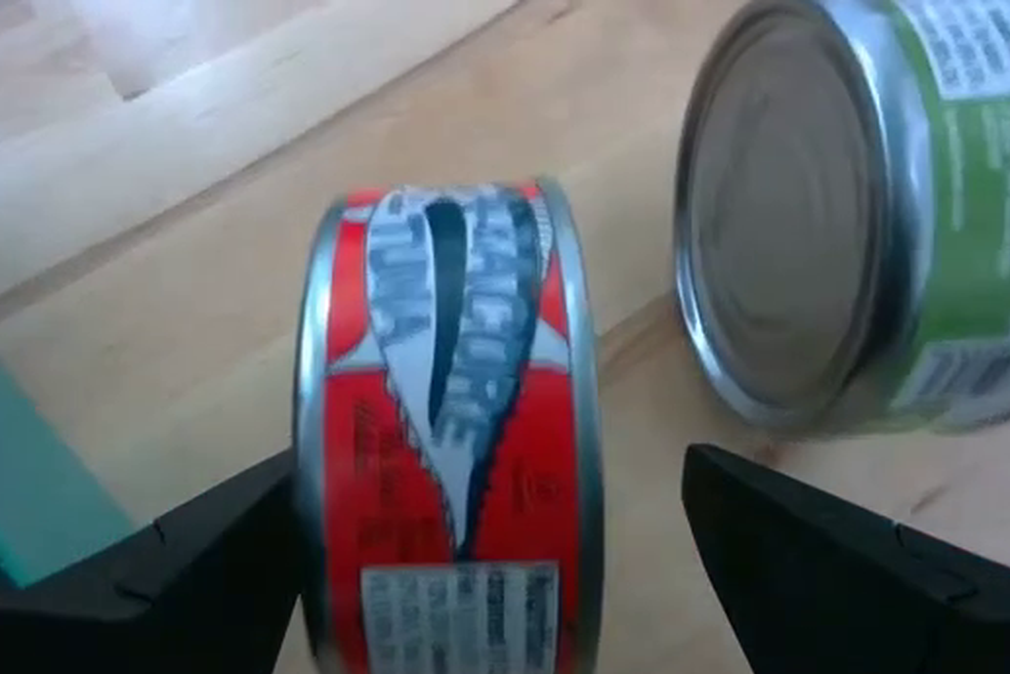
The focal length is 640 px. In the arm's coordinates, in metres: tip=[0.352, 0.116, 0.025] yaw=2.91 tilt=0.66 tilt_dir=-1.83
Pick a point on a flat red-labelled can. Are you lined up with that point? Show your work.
Flat red-labelled can: at (452, 422)
Going straight down, the gripper lands at: (505, 468)
Offset right in the picture ≈ -0.010 m
Offset up in the picture ≈ 0.000 m
Picture right, in the arm's axes = (cos(yaw), sin(yaw)) = (cos(2.91), sin(2.91)) = (-0.973, 0.230)
Picture up, in the arm's axes = (-sin(yaw), cos(yaw)) = (-0.230, -0.973)
Move = offset right × picture right + offset up × picture up = -0.010 × (-0.973, 0.230) + 0.000 × (-0.230, -0.973) = (0.010, -0.002) m
New position = tip + move = (0.352, 0.116) + (0.010, -0.002) = (0.362, 0.114) m
Distance to move = √(0.010² + (-0.002)²) = 0.010 m
Lined up (within 0.02 m)? 0.010 < 0.02, so yes
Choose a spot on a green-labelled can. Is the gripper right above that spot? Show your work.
Green-labelled can: at (874, 215)
Going straight down, the gripper lands at: (505, 468)
Offset right in the picture ≈ 0.052 m
Offset up in the picture ≈ 0.032 m
Picture right, in the arm's axes = (cos(yaw), sin(yaw)) = (cos(2.91), sin(2.91)) = (-0.973, 0.230)
Picture up, in the arm's axes = (-sin(yaw), cos(yaw)) = (-0.230, -0.973)
Move = offset right × picture right + offset up × picture up = 0.052 × (-0.973, 0.230) + 0.032 × (-0.230, -0.973) = (-0.058, -0.019) m
New position = tip + move = (0.352, 0.116) + (-0.058, -0.019) = (0.294, 0.097) m
Distance to move = √((-0.058)² + (-0.019)²) = 0.061 m
Lined up (within 0.02 m)? 0.061 ≥ 0.02, so no
